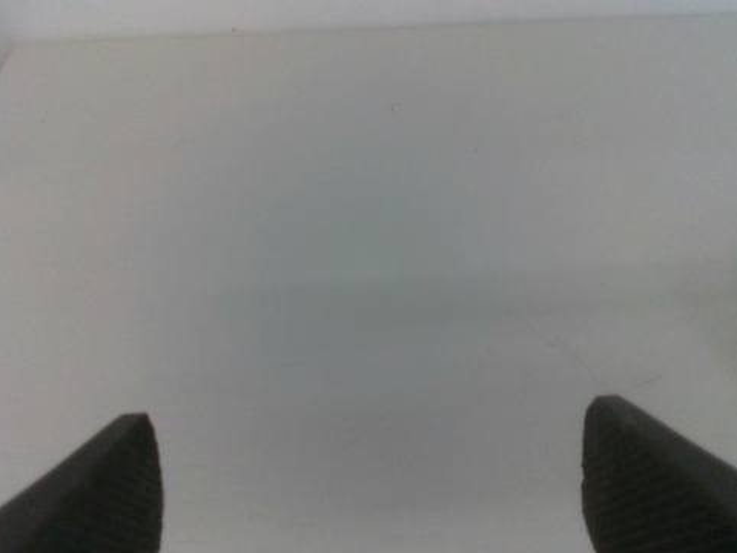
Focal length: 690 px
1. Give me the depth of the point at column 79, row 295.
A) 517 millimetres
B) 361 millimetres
B) 361 millimetres
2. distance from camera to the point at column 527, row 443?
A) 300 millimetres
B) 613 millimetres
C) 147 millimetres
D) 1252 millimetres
A) 300 millimetres
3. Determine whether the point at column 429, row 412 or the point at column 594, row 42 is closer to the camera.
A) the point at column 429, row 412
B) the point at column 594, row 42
A) the point at column 429, row 412
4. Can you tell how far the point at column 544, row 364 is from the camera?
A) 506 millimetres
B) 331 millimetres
B) 331 millimetres
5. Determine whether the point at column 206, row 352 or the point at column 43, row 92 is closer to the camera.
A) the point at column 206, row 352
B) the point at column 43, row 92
A) the point at column 206, row 352
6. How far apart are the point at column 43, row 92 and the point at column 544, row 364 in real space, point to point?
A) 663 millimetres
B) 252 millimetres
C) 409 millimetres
C) 409 millimetres
